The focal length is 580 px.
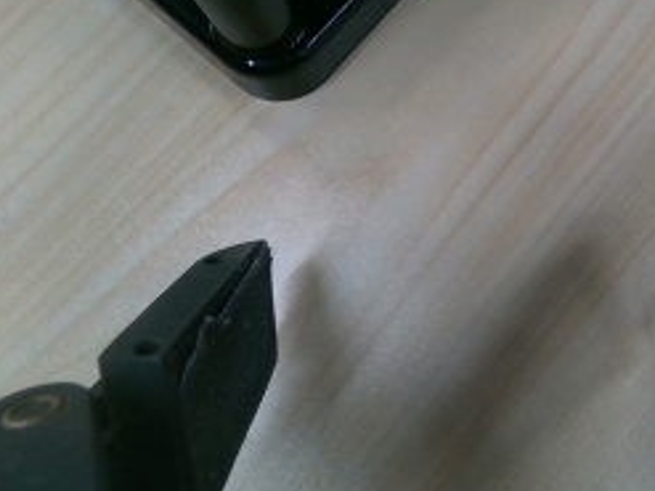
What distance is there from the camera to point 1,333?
0.418 feet

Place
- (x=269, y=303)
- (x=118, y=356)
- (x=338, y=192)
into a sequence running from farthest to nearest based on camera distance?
1. (x=338, y=192)
2. (x=269, y=303)
3. (x=118, y=356)

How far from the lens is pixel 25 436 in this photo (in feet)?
0.209

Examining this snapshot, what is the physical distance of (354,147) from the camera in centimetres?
12.0

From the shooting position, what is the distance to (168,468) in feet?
0.224

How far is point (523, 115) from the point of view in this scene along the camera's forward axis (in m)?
0.115

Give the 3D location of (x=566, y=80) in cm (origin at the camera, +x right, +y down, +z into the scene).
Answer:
(5.0, -3.5, 11.4)

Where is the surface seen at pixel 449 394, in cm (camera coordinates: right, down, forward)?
(2.4, 2.9, 11.2)

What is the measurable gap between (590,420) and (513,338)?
0.022 m

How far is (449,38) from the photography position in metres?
0.119

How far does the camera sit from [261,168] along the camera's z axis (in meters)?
0.123

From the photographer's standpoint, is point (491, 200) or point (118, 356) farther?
point (491, 200)

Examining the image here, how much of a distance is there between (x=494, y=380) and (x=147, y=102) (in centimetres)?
9.2

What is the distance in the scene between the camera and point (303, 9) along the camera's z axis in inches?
4.42

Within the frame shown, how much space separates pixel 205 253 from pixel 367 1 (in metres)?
0.060

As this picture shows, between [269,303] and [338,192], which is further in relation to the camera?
[338,192]

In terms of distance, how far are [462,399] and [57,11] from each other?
11.9 centimetres

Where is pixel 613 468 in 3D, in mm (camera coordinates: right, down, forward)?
(55, 43, 104)

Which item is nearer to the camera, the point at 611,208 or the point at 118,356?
the point at 118,356

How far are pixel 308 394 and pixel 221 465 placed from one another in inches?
1.60

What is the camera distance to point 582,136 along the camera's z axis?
0.368ft

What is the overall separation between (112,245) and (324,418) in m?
0.056

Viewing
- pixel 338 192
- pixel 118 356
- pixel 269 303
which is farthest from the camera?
pixel 338 192
